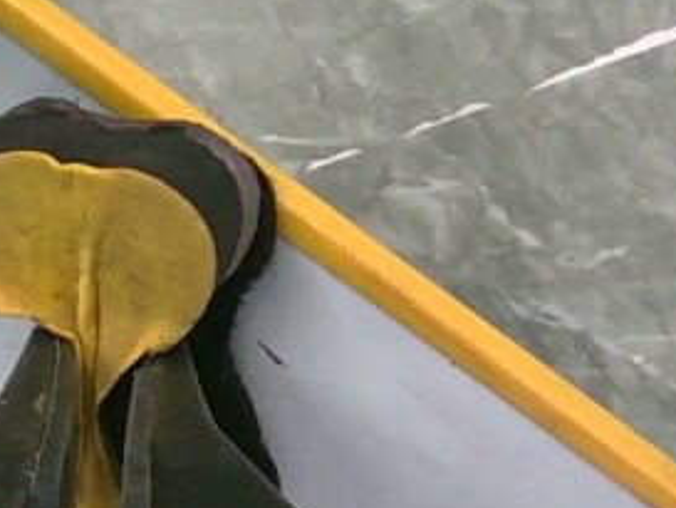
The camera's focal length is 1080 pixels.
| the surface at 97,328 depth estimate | 12.8 centimetres |
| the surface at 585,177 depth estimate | 33.0 centimetres |
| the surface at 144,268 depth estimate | 12.6 centimetres |
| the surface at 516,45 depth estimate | 33.2 centimetres |
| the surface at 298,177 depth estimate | 32.3 centimetres |
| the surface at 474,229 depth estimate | 32.6 centimetres |
